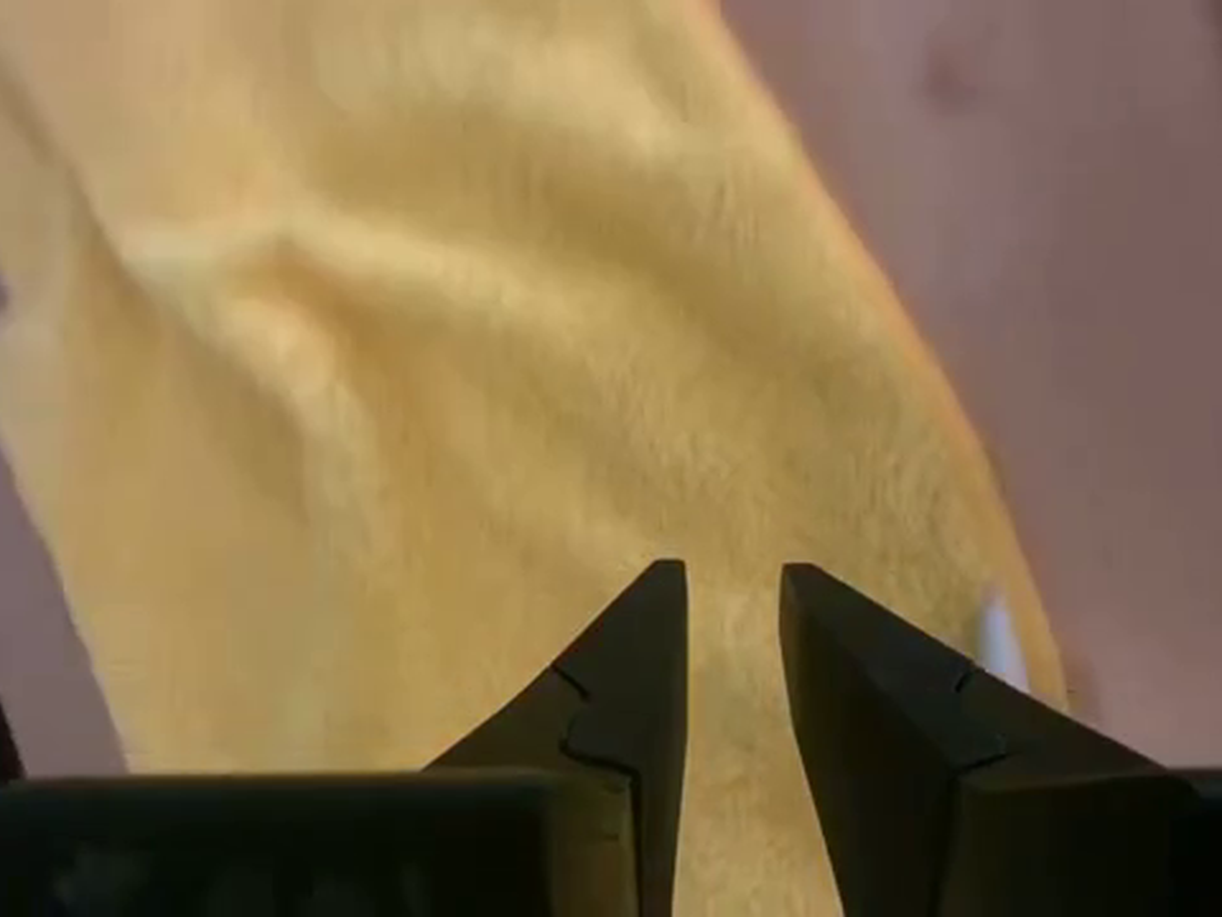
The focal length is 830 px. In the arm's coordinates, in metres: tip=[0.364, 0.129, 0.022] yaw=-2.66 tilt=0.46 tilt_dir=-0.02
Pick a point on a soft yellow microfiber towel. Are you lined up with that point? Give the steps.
Soft yellow microfiber towel: pixel (451, 345)
Spot straight below the gripper: (808, 549)
Gap right in the image ≈ -0.065 m
Gap up in the image ≈ 0.033 m
Image right, in the arm's axes = (cos(yaw), sin(yaw)) = (cos(-2.66), sin(-2.66)) = (-0.886, -0.463)
Image up, in the arm's axes = (-sin(yaw), cos(yaw)) = (0.463, -0.886)
Move = gap right · image right + gap up · image up = -0.065 · (-0.886, -0.463) + 0.033 · (0.463, -0.886) = (0.073, 0.001) m
New position = tip + move = (0.364, 0.129) + (0.073, 0.001) = (0.437, 0.130) m
Distance to move = √(0.073² + 0.001²) = 0.073 m
Lined up (within 0.02 m)? 0.073 ≥ 0.02, so no
